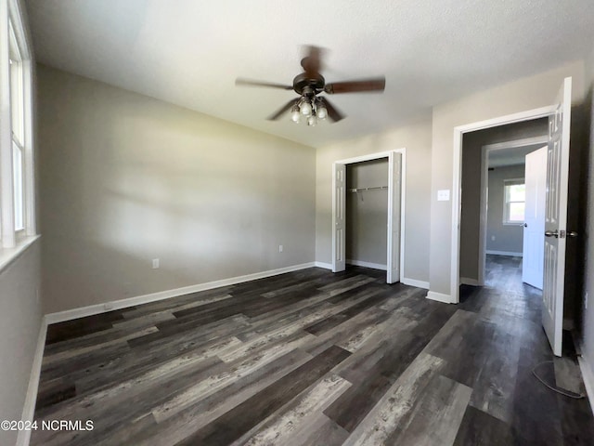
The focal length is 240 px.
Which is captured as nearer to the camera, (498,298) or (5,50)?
(5,50)

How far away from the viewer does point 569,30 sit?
6.01 feet

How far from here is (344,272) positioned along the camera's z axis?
15.4 feet

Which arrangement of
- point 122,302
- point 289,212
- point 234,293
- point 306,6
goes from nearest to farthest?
point 306,6 → point 122,302 → point 234,293 → point 289,212

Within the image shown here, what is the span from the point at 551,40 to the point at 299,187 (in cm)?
363

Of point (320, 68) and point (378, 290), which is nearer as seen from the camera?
point (320, 68)

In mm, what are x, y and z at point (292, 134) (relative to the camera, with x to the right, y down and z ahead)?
(-75, -1591, 4344)

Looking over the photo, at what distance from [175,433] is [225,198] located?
9.77ft

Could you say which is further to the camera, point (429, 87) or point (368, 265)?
point (368, 265)

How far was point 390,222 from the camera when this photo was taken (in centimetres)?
395

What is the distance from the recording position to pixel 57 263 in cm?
248

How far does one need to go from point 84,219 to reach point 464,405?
12.1 ft

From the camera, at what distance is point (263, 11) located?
5.64 ft

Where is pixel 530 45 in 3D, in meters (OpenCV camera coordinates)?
(1.92, -1.46, 1.99)

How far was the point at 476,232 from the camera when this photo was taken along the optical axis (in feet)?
12.9

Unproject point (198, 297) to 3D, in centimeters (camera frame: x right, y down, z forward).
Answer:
(-132, 100, 324)

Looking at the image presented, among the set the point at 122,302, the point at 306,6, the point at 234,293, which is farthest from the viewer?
the point at 234,293

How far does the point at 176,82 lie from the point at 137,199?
56.6 inches

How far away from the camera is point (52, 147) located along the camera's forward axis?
8.04ft

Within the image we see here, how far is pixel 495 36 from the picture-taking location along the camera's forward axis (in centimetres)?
190

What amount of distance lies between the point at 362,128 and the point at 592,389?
3664mm

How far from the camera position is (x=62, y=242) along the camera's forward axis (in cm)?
251

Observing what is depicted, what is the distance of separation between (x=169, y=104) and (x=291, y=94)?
65.0 inches
